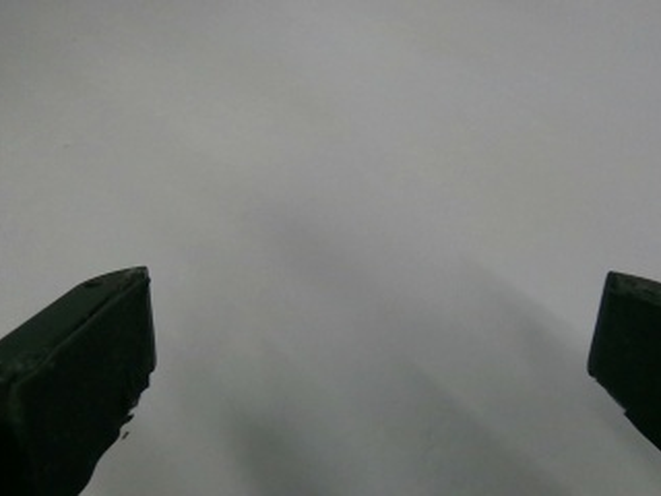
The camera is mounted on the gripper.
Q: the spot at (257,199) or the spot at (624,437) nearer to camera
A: spot at (624,437)
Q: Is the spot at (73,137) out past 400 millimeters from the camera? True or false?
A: false
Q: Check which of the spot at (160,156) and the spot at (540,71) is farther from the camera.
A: spot at (540,71)
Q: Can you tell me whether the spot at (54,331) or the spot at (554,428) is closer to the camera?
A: spot at (54,331)
